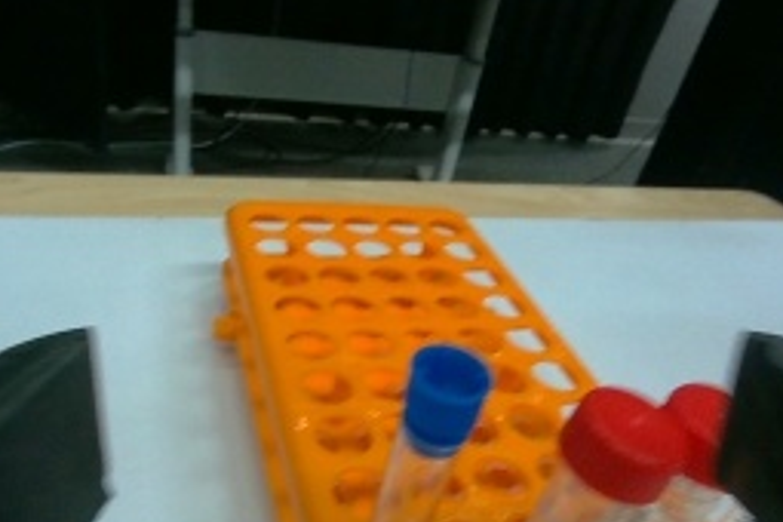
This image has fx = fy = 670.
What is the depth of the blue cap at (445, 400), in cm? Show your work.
True size ≈ 2.2 cm
Endpoints: (434, 456), (456, 348)
Size in the image = √((456 - 434)² + (456 - 348)²) = 110 px
Depth = focal length × true size / size in the image = 670 × 2.2 / 110 = 13.4 cm
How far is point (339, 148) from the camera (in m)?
2.126
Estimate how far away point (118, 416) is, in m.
0.263
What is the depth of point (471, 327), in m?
0.268
